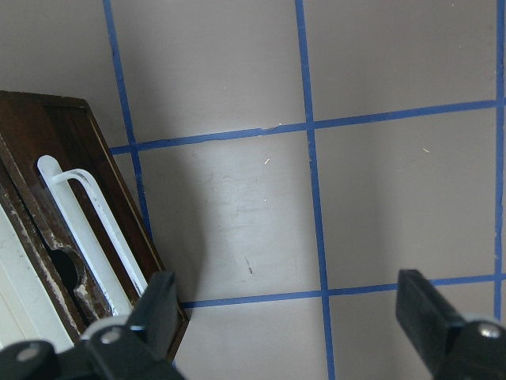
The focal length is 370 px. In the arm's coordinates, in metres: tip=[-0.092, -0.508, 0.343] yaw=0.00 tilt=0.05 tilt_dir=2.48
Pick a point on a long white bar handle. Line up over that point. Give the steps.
Long white bar handle: at (57, 178)
Going straight down, the gripper lands at: (282, 172)
Offset right in the picture ~ -0.207 m
Offset up in the picture ~ 0.019 m
Picture right, in the arm's axes = (cos(yaw), sin(yaw)) = (cos(0.00), sin(0.00)) = (1.000, 0.000)
Picture up, in the arm's axes = (-sin(yaw), cos(yaw)) = (0.000, 1.000)
Move = offset right * picture right + offset up * picture up = -0.207 * (1.000, 0.000) + 0.019 * (0.000, 1.000) = (-0.207, 0.019) m
Target = tip + move = (-0.092, -0.508) + (-0.207, 0.019) = (-0.299, -0.489) m
Distance to move = sqrt((-0.207)**2 + 0.019**2) = 0.208 m
Lined up to begin with (within 0.02 m)? 0.208 >= 0.02, so no
